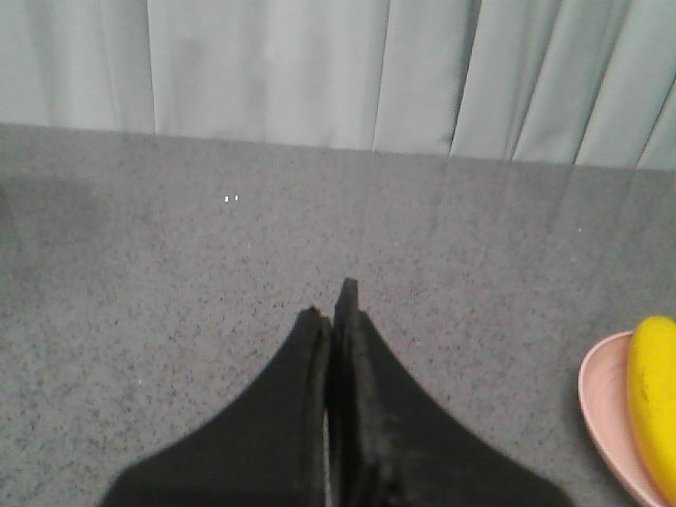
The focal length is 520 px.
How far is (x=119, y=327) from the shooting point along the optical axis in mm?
418

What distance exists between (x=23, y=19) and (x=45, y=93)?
9.7cm

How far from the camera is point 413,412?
72mm

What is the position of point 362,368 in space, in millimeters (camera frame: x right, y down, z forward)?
(4, 23, 86)

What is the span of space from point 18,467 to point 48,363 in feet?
0.28

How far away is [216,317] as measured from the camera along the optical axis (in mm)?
436

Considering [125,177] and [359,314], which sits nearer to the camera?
[359,314]

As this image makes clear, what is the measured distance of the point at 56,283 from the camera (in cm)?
45.8

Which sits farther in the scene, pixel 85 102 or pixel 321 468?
pixel 85 102

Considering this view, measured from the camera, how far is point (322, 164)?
712mm

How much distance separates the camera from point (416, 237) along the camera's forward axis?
0.56 meters

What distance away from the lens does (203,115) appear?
0.74 meters

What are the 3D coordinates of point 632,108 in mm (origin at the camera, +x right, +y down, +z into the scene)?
(412, -171, 734)

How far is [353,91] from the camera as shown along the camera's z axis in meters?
0.72

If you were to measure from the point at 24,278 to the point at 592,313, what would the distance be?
1.671 feet

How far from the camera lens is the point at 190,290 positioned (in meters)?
0.46

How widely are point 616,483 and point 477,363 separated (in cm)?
11.7

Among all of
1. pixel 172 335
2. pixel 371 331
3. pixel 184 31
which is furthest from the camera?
pixel 184 31

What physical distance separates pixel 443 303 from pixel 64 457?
31.1 cm

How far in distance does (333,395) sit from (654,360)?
0.36 metres

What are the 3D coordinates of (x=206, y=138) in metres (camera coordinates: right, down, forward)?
(-0.192, -0.132, 0.752)

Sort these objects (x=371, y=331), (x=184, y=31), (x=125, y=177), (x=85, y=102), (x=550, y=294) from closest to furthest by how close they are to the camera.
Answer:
(x=371, y=331) < (x=550, y=294) < (x=125, y=177) < (x=184, y=31) < (x=85, y=102)

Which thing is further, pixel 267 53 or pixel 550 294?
pixel 267 53
